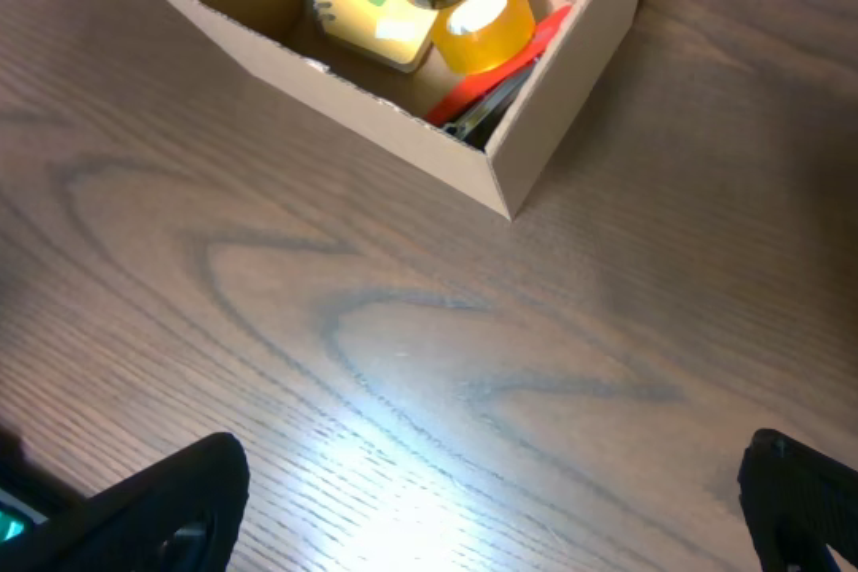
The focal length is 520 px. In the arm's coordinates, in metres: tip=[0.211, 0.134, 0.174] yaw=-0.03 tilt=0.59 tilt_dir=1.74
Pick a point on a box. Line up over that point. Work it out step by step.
Box: at (343, 89)
Spot straight below the gripper: (532, 400)
Gap right in the picture: about -0.072 m
Gap up in the picture: about 0.130 m
Picture right, in the arm's axes = (cos(yaw), sin(yaw)) = (cos(-0.03), sin(-0.03)) = (1.000, -0.030)
Picture up, in the arm's axes = (-sin(yaw), cos(yaw)) = (0.030, 1.000)
Move = gap right * picture right + gap up * picture up = -0.072 * (1.000, -0.030) + 0.130 * (0.030, 1.000) = (-0.068, 0.132) m
Goal = tip + move = (0.211, 0.134) + (-0.068, 0.132) = (0.143, 0.266) m
Length of the move = sqrt((-0.068)^2 + 0.132^2) = 0.148 m
Lined up before the move (within 0.02 m)? 0.148 >= 0.02, so no
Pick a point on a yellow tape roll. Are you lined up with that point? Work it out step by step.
Yellow tape roll: at (482, 34)
Spot straight below the gripper: (532, 400)
Gap right in the picture: about -0.023 m
Gap up in the picture: about 0.183 m
Picture right, in the arm's axes = (cos(yaw), sin(yaw)) = (cos(-0.03), sin(-0.03)) = (1.000, -0.030)
Picture up, in the arm's axes = (-sin(yaw), cos(yaw)) = (0.030, 1.000)
Move = gap right * picture right + gap up * picture up = -0.023 * (1.000, -0.030) + 0.183 * (0.030, 1.000) = (-0.018, 0.184) m
Goal = tip + move = (0.211, 0.134) + (-0.018, 0.184) = (0.193, 0.318) m
Length of the move = sqrt((-0.018)^2 + 0.184^2) = 0.185 m
Lined up (within 0.02 m)? 0.185 >= 0.02, so no
